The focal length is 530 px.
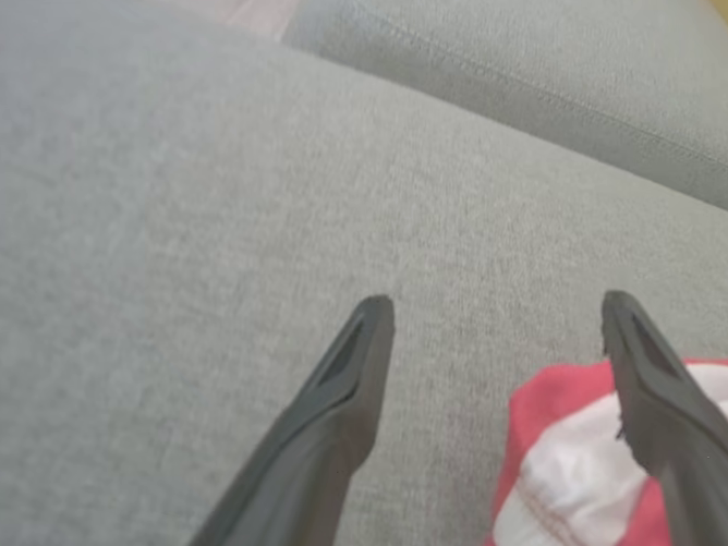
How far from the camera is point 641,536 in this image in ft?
0.295

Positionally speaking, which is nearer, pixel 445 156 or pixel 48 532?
pixel 48 532

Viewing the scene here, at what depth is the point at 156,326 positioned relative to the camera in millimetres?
147

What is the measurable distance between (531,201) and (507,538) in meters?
0.157

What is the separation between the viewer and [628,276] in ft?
0.667

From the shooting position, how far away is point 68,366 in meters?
0.137

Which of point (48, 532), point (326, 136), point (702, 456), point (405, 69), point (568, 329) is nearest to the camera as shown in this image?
point (702, 456)

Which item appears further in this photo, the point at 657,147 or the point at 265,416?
the point at 657,147

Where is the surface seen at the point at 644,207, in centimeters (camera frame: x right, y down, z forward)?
(14.5, -3.5, 25.5)

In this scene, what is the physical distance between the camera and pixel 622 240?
0.734 feet

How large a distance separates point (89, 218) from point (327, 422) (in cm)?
11.7

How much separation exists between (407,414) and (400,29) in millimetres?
340

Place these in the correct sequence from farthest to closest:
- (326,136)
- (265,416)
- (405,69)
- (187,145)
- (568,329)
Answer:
(405,69), (326,136), (187,145), (568,329), (265,416)

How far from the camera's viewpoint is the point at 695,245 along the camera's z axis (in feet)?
0.782

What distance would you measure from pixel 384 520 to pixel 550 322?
8.7cm

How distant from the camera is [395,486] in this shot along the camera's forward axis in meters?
0.130

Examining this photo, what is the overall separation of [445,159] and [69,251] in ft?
0.461

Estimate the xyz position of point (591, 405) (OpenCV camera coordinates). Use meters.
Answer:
(0.049, 0.029, 0.109)

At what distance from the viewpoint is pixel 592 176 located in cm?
26.7

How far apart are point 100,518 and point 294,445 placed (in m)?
0.065

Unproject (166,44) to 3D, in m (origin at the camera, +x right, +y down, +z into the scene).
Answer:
(-0.080, -0.095, 0.242)

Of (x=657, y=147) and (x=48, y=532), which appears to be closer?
(x=48, y=532)

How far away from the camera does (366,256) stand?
7.00 inches
